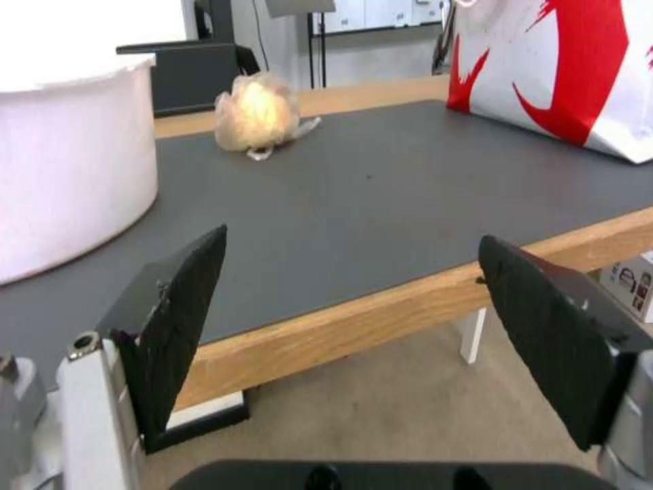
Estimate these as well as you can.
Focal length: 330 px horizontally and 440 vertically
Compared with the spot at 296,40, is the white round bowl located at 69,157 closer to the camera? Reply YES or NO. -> YES
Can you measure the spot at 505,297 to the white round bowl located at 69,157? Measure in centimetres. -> Around 26.5 cm, point to point.
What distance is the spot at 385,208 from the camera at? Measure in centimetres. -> 28.6 cm from the camera.
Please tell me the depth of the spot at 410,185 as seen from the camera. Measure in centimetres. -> About 32.1 cm from the camera.
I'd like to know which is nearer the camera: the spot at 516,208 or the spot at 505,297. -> The spot at 505,297 is nearer the lens.
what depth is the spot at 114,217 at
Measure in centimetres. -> That's 26.3 cm.
